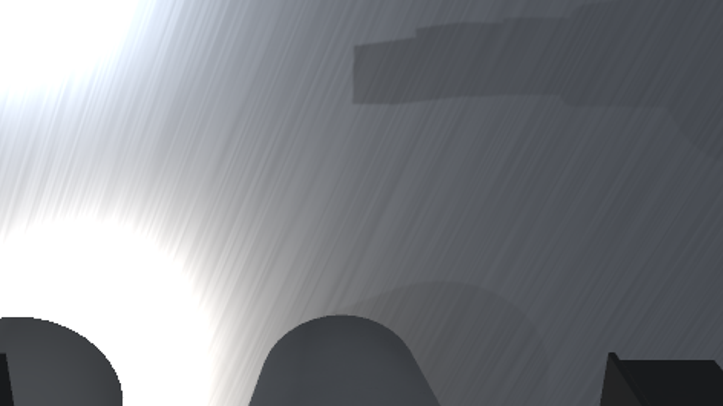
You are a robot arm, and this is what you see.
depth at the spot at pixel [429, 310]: 29.8 cm
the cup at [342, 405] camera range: 22.7 cm
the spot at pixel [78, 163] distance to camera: 26.8 cm
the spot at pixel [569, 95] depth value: 27.1 cm
